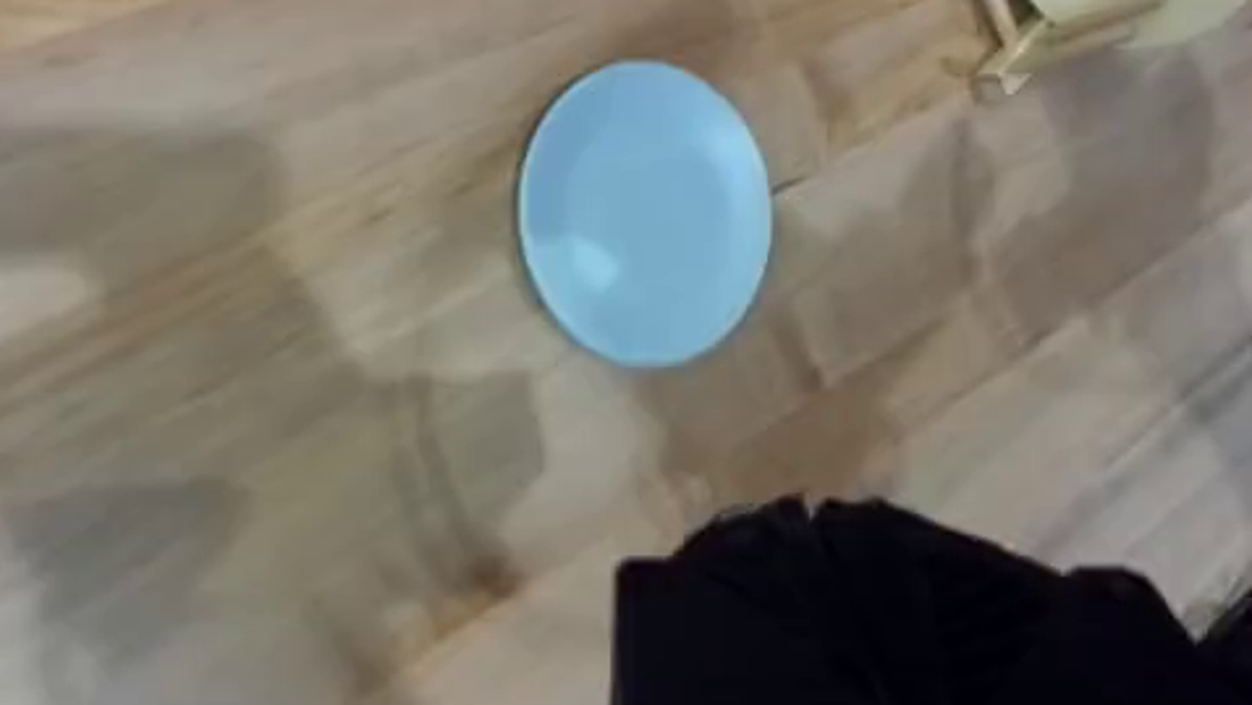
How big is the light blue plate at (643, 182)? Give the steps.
True size ~ 11.5 cm
Opposite edges: (645, 64), (645, 365)
Size in the image = 365 - 64 = 301 px
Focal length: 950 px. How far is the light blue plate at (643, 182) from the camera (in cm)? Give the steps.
Distance = focal length * true size / size in the image = 950 * 11.5 / 301 = 36.3 cm
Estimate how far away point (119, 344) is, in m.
0.30
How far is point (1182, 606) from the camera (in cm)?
58.9
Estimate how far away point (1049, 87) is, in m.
0.49
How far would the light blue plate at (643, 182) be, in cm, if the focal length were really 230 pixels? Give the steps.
Distance = focal length * true size / size in the image = 230 * 11.5 / 301 = 8.8 cm
